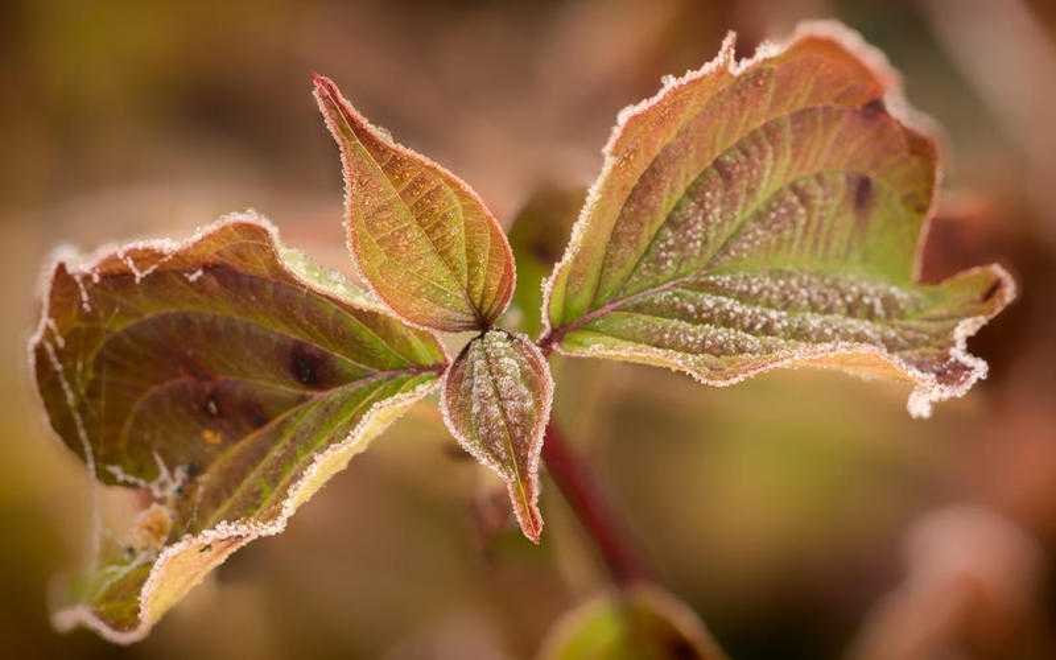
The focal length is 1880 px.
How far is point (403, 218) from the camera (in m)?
0.148
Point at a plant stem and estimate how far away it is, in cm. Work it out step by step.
Pixel: (592, 508)
Edge pixels: (547, 425), (635, 581)
Size in pixels = √((635 − 547)² + (581 − 425)²) = 179 px
Real size ≈ 1.8 cm
Depth = focal length × real size ÷ size in pixels = 1880 × 1.8 ÷ 179 = 18.9 cm
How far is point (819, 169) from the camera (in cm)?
16.9
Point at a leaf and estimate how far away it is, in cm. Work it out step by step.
Pixel: (772, 230)
Edge pixels: (582, 214), (1006, 273)
Size in pixels = √((1006 − 582)² + (273 − 214)²) = 428 px
Real size ≈ 3.7 cm
Depth = focal length × real size ÷ size in pixels = 1880 × 3.7 ÷ 428 = 16.3 cm
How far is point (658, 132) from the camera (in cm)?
15.5
